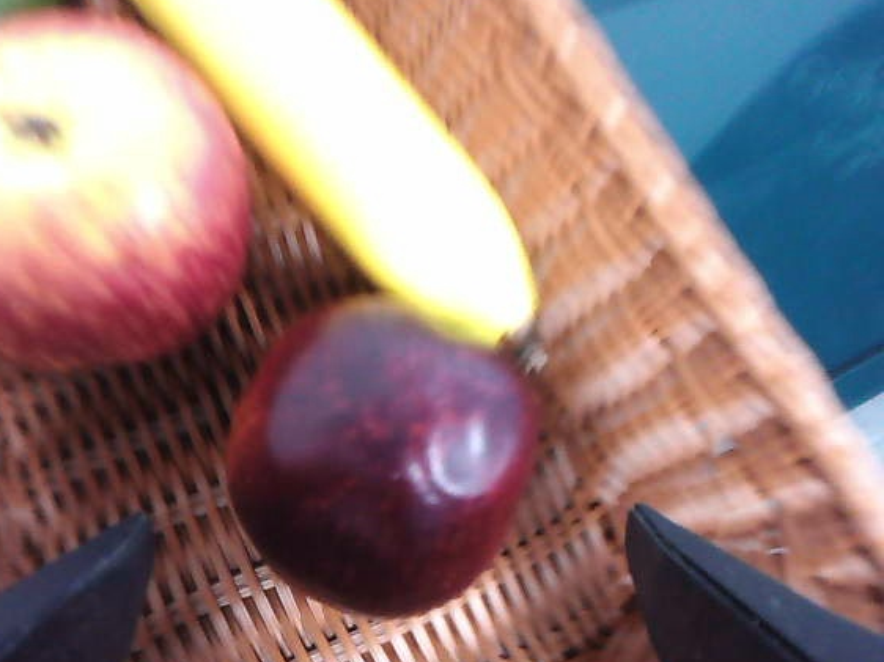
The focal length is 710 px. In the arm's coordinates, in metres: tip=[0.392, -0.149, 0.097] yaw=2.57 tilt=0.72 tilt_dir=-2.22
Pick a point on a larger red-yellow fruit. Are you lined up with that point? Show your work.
Larger red-yellow fruit: at (58, 183)
Spot straight below the gripper: (398, 529)
Error right in the image ≈ -0.059 m
Error up in the image ≈ 0.057 m
Image right, in the arm's axes = (cos(yaw), sin(yaw)) = (cos(2.57), sin(2.57)) = (-0.841, 0.541)
Image up, in the arm's axes = (-sin(yaw), cos(yaw)) = (-0.541, -0.841)
Move = error right · image right + error up · image up = -0.059 · (-0.841, 0.541) + 0.057 · (-0.541, -0.841) = (0.019, -0.080) m
Goal = tip + move = (0.392, -0.149) + (0.019, -0.080) = (0.411, -0.229) m
Distance to move = √(0.019² + (-0.080)²) = 0.082 m
Lined up (within 0.02 m)? 0.082 ≥ 0.02, so no
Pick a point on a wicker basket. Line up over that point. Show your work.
Wicker basket: at (663, 296)
Spot straight below the gripper: (398, 529)
Error right in the image ≈ 0.060 m
Error up in the image ≈ 0.051 m
Image right, in the arm's axes = (cos(yaw), sin(yaw)) = (cos(2.57), sin(2.57)) = (-0.841, 0.541)
Image up, in the arm's axes = (-sin(yaw), cos(yaw)) = (-0.541, -0.841)
Move = error right · image right + error up · image up = 0.060 · (-0.841, 0.541) + 0.051 · (-0.541, -0.841) = (-0.078, -0.010) m
Goal = tip + move = (0.392, -0.149) + (-0.078, -0.010) = (0.314, -0.159) m
Distance to move = √((-0.078)² + (-0.010)²) = 0.079 m
Lined up before moving (within 0.02 m)? 0.079 ≥ 0.02, so no
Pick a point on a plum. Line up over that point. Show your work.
Plum: at (381, 453)
Spot straight below the gripper: (398, 529)
Error right in the image ≈ -0.002 m
Error up in the image ≈ 0.013 m
Image right, in the arm's axes = (cos(yaw), sin(yaw)) = (cos(2.57), sin(2.57)) = (-0.841, 0.541)
Image up, in the arm's axes = (-sin(yaw), cos(yaw)) = (-0.541, -0.841)
Move = error right · image right + error up · image up = -0.002 · (-0.841, 0.541) + 0.013 · (-0.541, -0.841) = (-0.005, -0.012) m
Goal = tip + move = (0.392, -0.149) + (-0.005, -0.012) = (0.387, -0.161) m
Distance to move = √((-0.005)² + (-0.012)²) = 0.013 m
Lined up before moving (within 0.02 m)? 0.013 < 0.02, so yes
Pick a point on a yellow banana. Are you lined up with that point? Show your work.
Yellow banana: at (348, 154)
Spot straight below the gripper: (398, 529)
Error right in the image ≈ -0.010 m
Error up in the image ≈ 0.084 m
Image right, in the arm's axes = (cos(yaw), sin(yaw)) = (cos(2.57), sin(2.57)) = (-0.841, 0.541)
Image up, in the arm's axes = (-sin(yaw), cos(yaw)) = (-0.541, -0.841)
Move = error right · image right + error up · image up = -0.010 · (-0.841, 0.541) + 0.084 · (-0.541, -0.841) = (-0.037, -0.076) m
Goal = tip + move = (0.392, -0.149) + (-0.037, -0.076) = (0.355, -0.225) m
Distance to move = √((-0.037)² + (-0.076)²) = 0.085 m
Lined up (within 0.02 m)? 0.085 ≥ 0.02, so no
